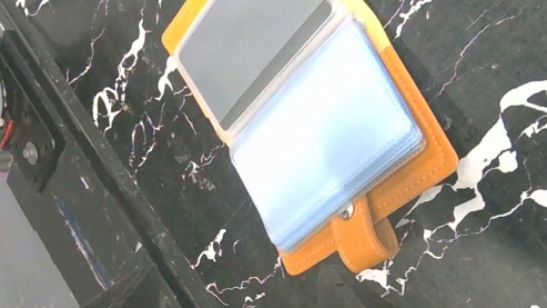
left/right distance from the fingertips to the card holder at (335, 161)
4.2 centimeters to the right
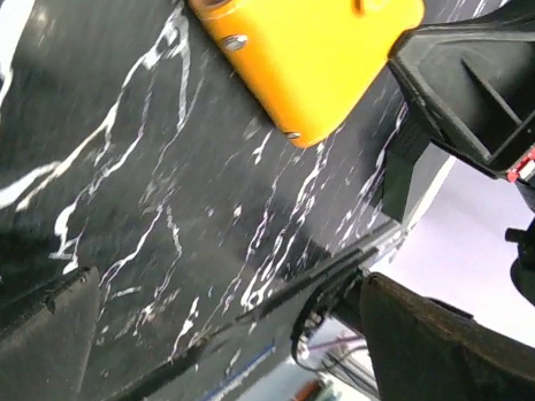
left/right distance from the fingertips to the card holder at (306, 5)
2.4 centimeters to the right
